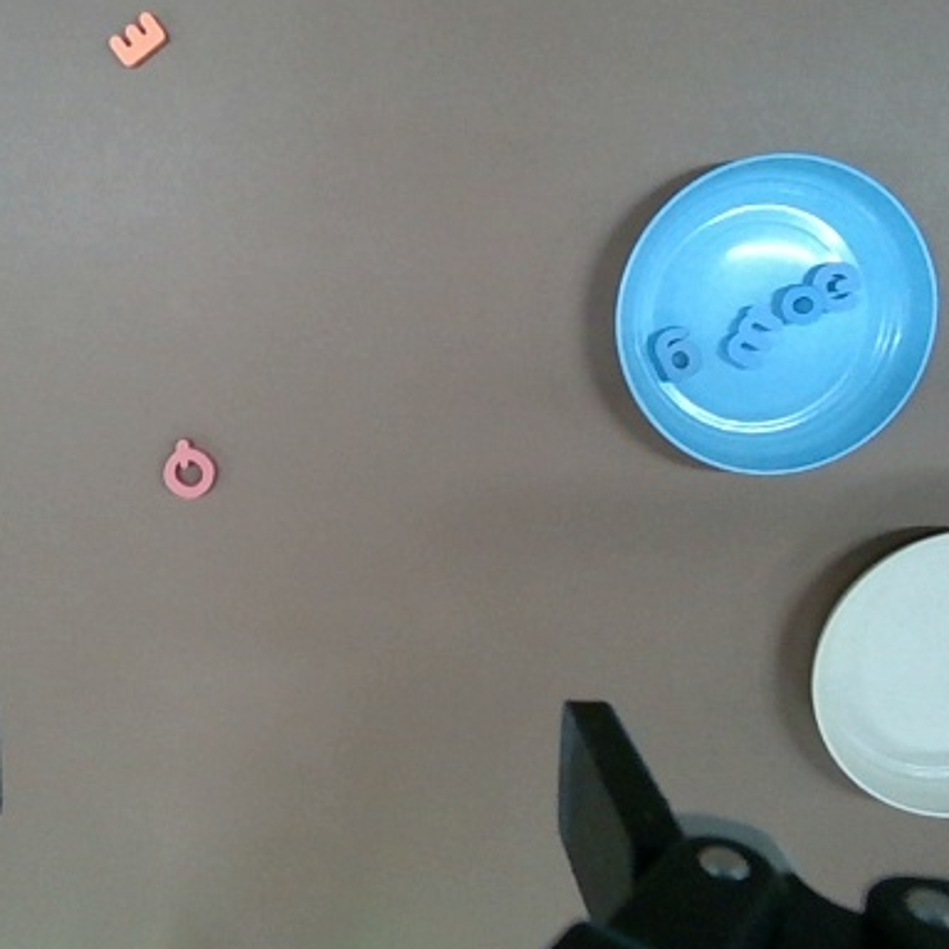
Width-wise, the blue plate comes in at 198 mm.
